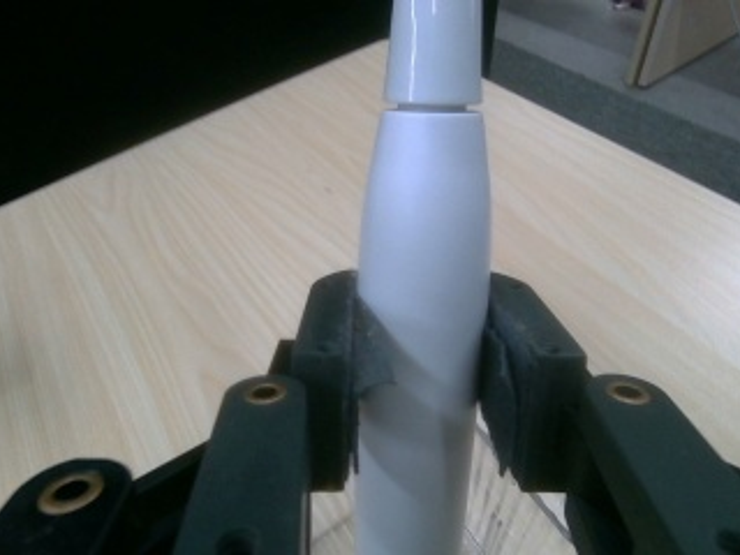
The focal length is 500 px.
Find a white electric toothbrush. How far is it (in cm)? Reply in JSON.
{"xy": [422, 278], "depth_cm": 8.1}
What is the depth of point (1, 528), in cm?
5.1
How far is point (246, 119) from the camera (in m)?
0.490
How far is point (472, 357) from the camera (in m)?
0.087
